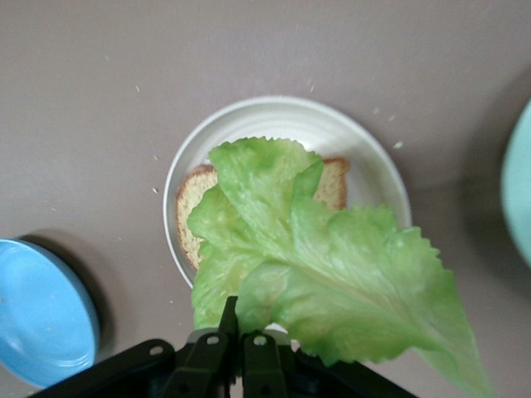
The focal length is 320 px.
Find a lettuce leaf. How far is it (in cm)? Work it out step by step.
Pixel: (315, 274)
Edge pixels: (187, 218), (457, 294)
Span in the image = √((457 − 187)² + (294 − 218)²) = 280 px
Real span ≈ 11.3 cm
Depth = focal length × real span ÷ span in the image = 320 × 11.3 ÷ 280 = 12.9 cm
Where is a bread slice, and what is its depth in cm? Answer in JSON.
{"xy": [187, 198], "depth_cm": 27.3}
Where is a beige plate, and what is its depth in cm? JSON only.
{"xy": [370, 162], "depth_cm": 22.5}
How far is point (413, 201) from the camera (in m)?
0.239
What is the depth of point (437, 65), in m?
0.215
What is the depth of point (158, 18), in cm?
26.9
